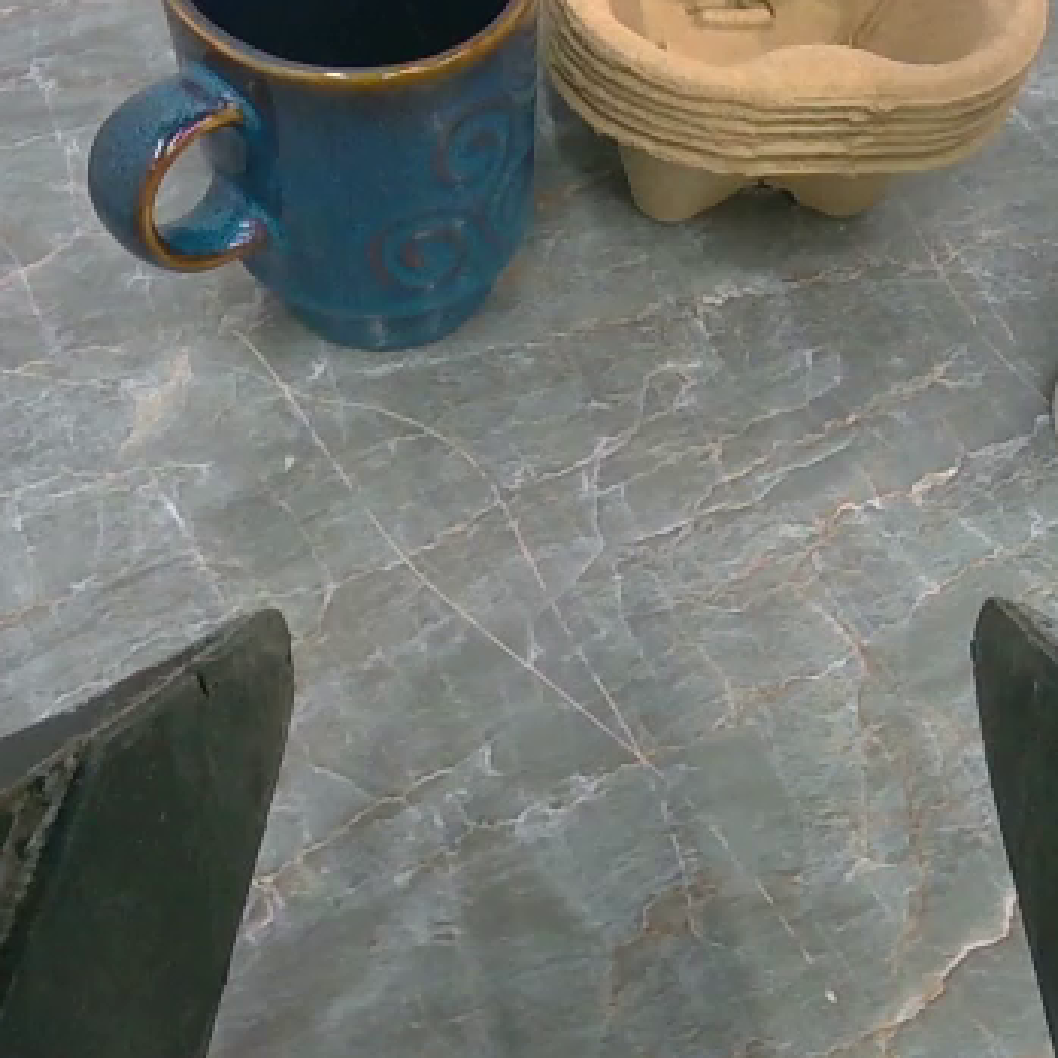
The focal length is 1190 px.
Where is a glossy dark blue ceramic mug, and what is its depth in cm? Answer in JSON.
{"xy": [344, 77], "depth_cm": 18.6}
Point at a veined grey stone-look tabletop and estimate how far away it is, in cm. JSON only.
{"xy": [574, 820], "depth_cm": 21.1}
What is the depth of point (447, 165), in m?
0.210
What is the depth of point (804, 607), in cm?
23.7
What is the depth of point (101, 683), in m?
0.214
